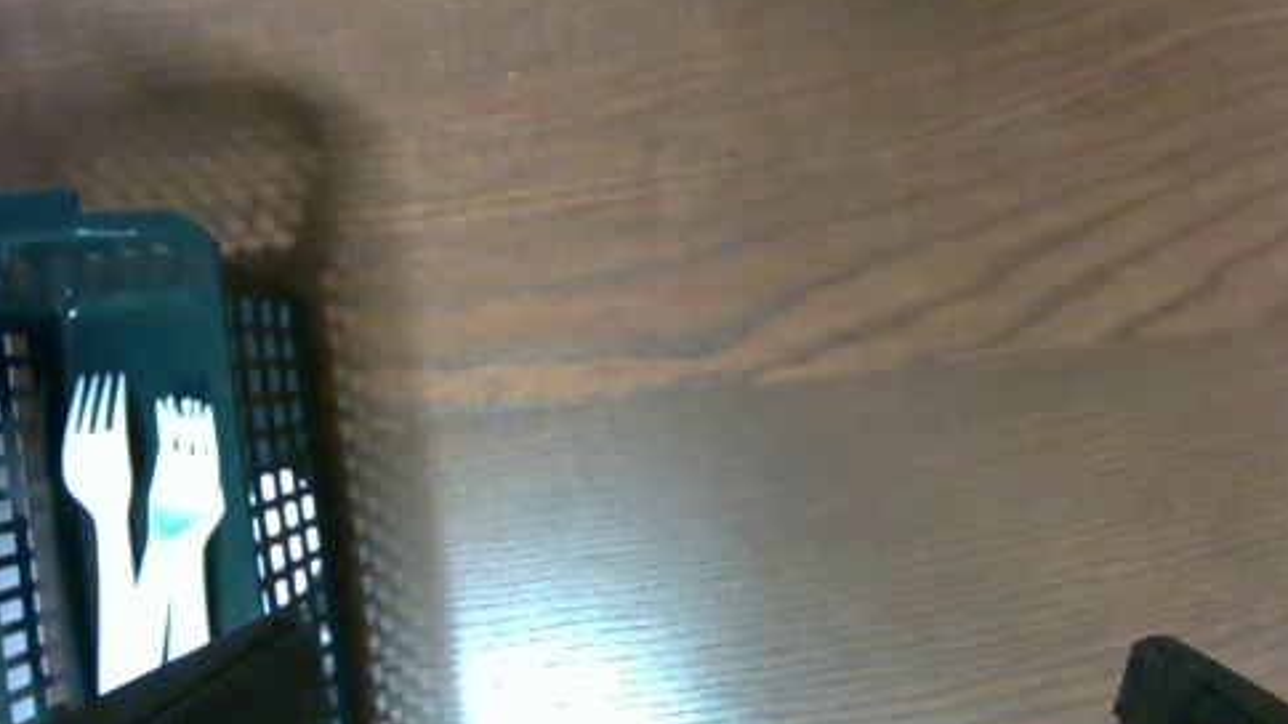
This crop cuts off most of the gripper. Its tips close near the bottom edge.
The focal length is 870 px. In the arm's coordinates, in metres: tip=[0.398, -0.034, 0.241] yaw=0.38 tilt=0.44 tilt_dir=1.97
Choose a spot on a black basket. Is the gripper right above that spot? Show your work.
Black basket: pixel (33, 291)
Going straight down, the gripper lands at: (721, 471)
Gap right in the image ≈ -0.256 m
Gap up in the image ≈ 0.068 m
Image right, in the arm's axes = (cos(yaw), sin(yaw)) = (cos(0.38), sin(0.38)) = (0.929, 0.371)
Image up, in the arm's axes = (-sin(yaw), cos(yaw)) = (-0.371, 0.929)
Move = gap right × image right + gap up × image up = -0.256 × (0.929, 0.371) + 0.068 × (-0.371, 0.929) = (-0.263, -0.032) m
Target = tip + move = (0.398, -0.034) + (-0.263, -0.032) = (0.135, -0.066) m
Distance to move = √((-0.263)² + (-0.032)²) = 0.265 m
Lined up (within 0.02 m)? 0.265 ≥ 0.02, so no
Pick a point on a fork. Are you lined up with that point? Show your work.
Fork: pixel (97, 429)
Going straight down, the gripper lands at: (721, 471)
Gap right in the image ≈ -0.248 m
Gap up in the image ≈ 0.016 m
Image right, in the arm's axes = (cos(yaw), sin(yaw)) = (cos(0.38), sin(0.38)) = (0.929, 0.371)
Image up, in the arm's axes = (-sin(yaw), cos(yaw)) = (-0.371, 0.929)
Move = gap right × image right + gap up × image up = -0.248 × (0.929, 0.371) + 0.016 × (-0.371, 0.929) = (-0.236, -0.077) m
Target = tip + move = (0.398, -0.034) + (-0.236, -0.077) = (0.162, -0.111) m
Distance to move = √((-0.236)² + (-0.077)²) = 0.248 m
Lined up (within 0.02 m)? 0.248 ≥ 0.02, so no
